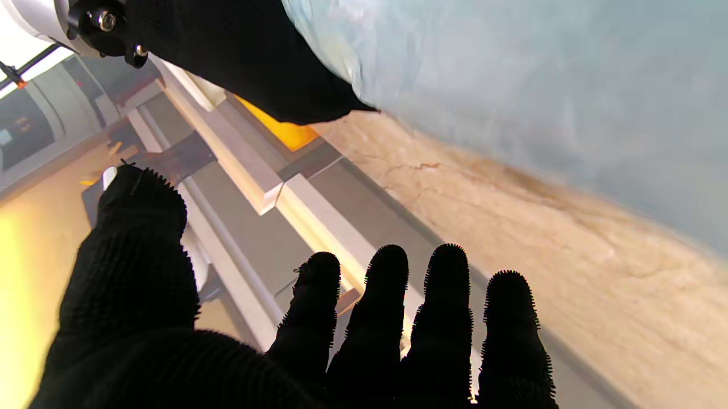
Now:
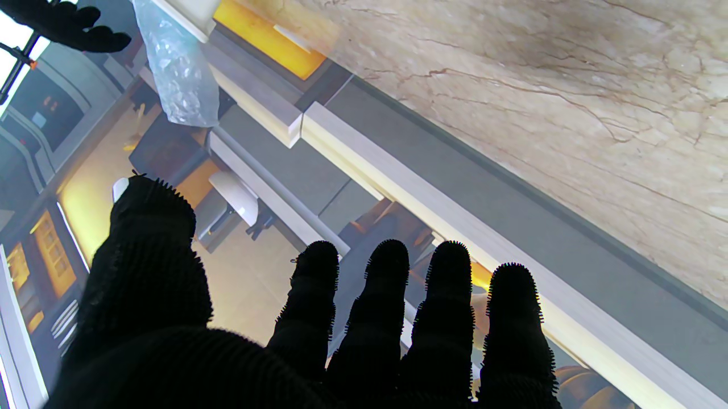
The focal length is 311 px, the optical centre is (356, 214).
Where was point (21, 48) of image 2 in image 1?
[17, 67]
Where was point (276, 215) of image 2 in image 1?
[225, 286]
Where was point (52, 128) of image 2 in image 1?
[15, 147]
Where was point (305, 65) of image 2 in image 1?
[297, 138]
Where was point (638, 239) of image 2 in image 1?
[639, 390]
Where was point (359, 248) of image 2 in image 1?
hidden
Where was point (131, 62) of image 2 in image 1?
[124, 102]
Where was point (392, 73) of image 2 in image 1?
[381, 160]
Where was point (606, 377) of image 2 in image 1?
out of view
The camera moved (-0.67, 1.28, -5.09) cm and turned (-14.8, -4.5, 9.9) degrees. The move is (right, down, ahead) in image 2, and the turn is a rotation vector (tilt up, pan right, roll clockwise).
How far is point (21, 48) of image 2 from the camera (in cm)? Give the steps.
Match in image 1: (17, 67)
Lens distortion: too large to triangulate
Estimated depth ~ 82.6 cm
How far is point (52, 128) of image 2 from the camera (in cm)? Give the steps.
Match in image 1: (15, 147)
Lens distortion: too large to triangulate
Estimated depth ~ 81.8 cm
